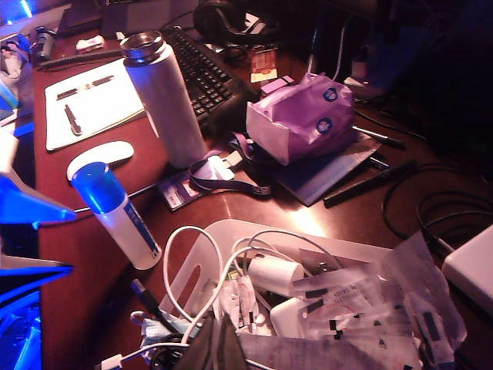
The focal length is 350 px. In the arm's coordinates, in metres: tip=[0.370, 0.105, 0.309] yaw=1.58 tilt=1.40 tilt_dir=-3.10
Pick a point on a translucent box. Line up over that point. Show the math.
Translucent box: at (223, 230)
Spot straight below the gripper: below the image
Error right in the image ≈ -0.053 m
Error up in the image ≈ 0.187 m
Image right, in the arm's axes = (cos(yaw), sin(yaw)) = (cos(1.58), sin(1.58)) = (-0.009, 1.000)
Image up, in the arm's axes = (-sin(yaw), cos(yaw)) = (-1.000, -0.009)
Move = error right × image right + error up × image up = -0.053 × (-0.009, 1.000) + 0.187 × (-1.000, -0.009) = (-0.187, -0.055) m
Goal = tip + move = (0.370, 0.105) + (-0.187, -0.055) = (0.183, 0.050) m
Length of the move = √((-0.187)² + (-0.055)²) = 0.195 m
Lined up before the move (within 0.02 m)? 0.195 ≥ 0.02, so no
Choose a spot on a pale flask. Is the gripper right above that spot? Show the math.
Pale flask: at (166, 100)
Spot straight below the gripper: below the image
Error right in the image ≈ -0.135 m
Error up in the image ≈ 0.380 m
Image right, in the arm's axes = (cos(yaw), sin(yaw)) = (cos(1.58), sin(1.58)) = (-0.009, 1.000)
Image up, in the arm's axes = (-sin(yaw), cos(yaw)) = (-1.000, -0.009)
Move = error right × image right + error up × image up = -0.135 × (-0.009, 1.000) + 0.380 × (-1.000, -0.009) = (-0.379, -0.138) m
Goal = tip + move = (0.370, 0.105) + (-0.379, -0.138) = (-0.009, -0.033) m
Length of the move = √((-0.379)² + (-0.138)²) = 0.403 m
Lined up (within 0.02 m)? 0.403 ≥ 0.02, so no
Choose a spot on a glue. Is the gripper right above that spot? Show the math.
Glue: at (115, 209)
Spot straight below the gripper: below the image
Error right in the image ≈ -0.162 m
Error up in the image ≈ 0.207 m
Image right, in the arm's axes = (cos(yaw), sin(yaw)) = (cos(1.58), sin(1.58)) = (-0.009, 1.000)
Image up, in the arm's axes = (-sin(yaw), cos(yaw)) = (-1.000, -0.009)
Move = error right × image right + error up × image up = -0.162 × (-0.009, 1.000) + 0.207 × (-1.000, -0.009) = (-0.206, -0.164) m
Goal = tip + move = (0.370, 0.105) + (-0.206, -0.164) = (0.164, -0.059) m
Length of the move = √((-0.206)² + (-0.164)²) = 0.263 m
Lined up (within 0.02 m)? 0.263 ≥ 0.02, so no
